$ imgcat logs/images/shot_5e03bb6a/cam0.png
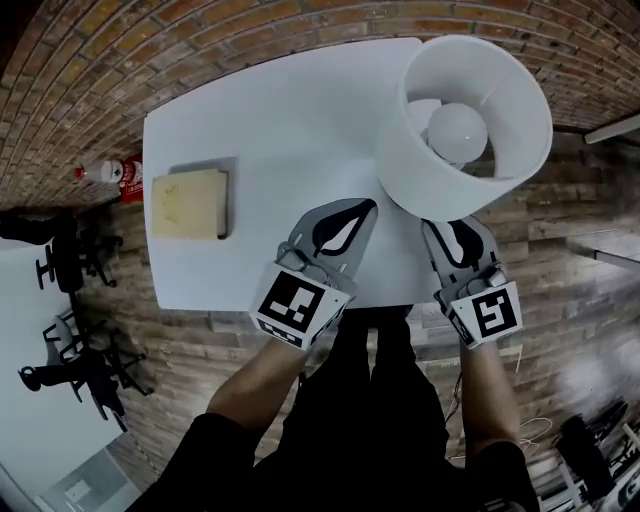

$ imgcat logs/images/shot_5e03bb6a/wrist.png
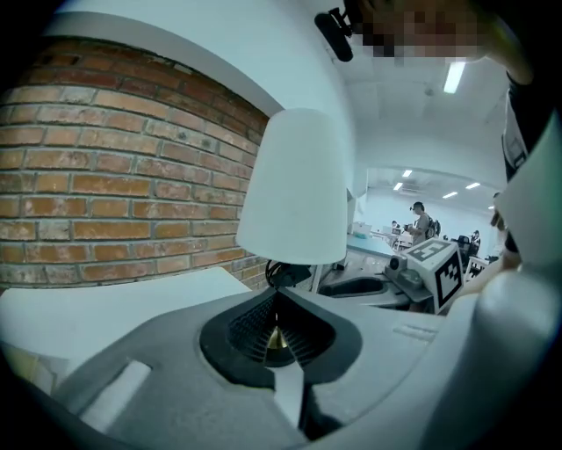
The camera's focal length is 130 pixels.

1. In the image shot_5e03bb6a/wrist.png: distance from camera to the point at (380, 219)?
4.30 m
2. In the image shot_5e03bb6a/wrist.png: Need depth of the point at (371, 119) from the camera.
1.97 m
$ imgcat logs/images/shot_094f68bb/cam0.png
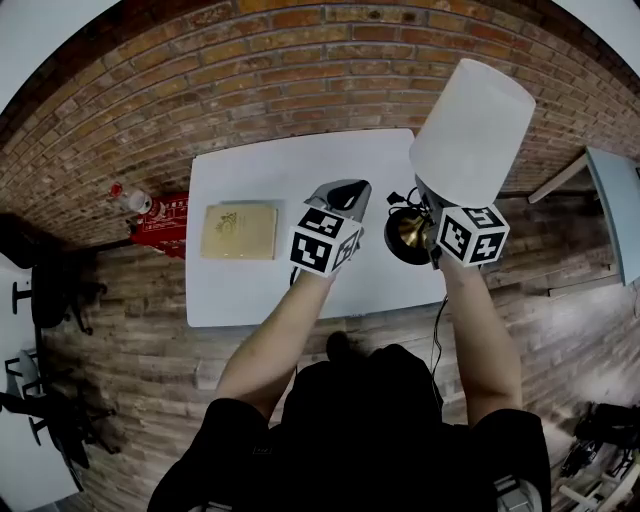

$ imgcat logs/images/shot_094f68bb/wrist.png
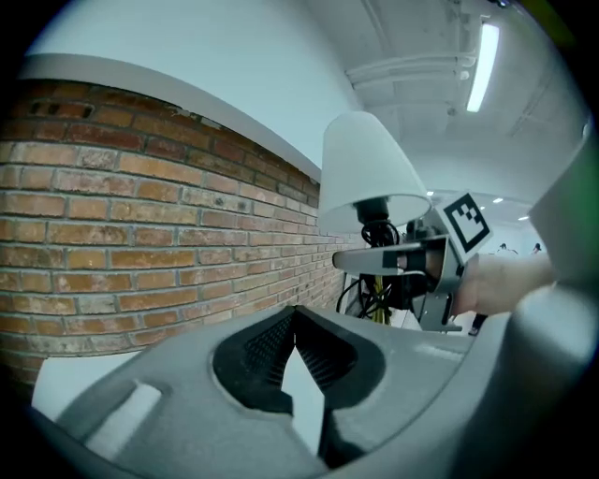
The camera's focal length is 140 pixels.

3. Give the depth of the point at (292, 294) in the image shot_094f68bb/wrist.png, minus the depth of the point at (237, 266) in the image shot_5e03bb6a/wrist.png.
0.19 m
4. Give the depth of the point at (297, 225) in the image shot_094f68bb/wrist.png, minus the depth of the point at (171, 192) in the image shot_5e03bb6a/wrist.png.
0.42 m
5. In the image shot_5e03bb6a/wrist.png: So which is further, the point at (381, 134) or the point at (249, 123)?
The point at (381, 134)
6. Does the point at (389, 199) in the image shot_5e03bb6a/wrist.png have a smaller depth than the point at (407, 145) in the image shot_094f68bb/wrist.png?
No
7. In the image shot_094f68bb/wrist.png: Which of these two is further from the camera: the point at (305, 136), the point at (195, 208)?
The point at (305, 136)
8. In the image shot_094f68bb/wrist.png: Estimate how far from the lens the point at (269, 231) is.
0.59 m
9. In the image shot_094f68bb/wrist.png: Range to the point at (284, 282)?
0.71 m
